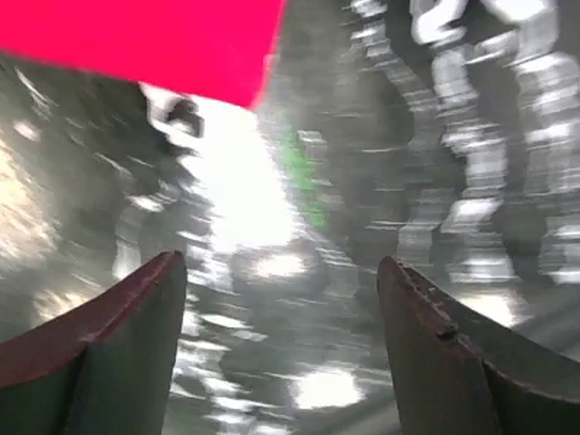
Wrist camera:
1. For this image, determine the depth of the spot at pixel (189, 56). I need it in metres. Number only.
0.215
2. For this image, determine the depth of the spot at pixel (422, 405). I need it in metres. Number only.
0.110
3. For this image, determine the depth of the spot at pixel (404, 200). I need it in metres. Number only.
0.291
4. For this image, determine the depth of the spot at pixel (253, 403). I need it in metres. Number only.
0.303
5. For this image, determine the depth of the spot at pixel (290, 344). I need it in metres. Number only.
0.298
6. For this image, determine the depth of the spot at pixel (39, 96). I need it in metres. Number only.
0.227
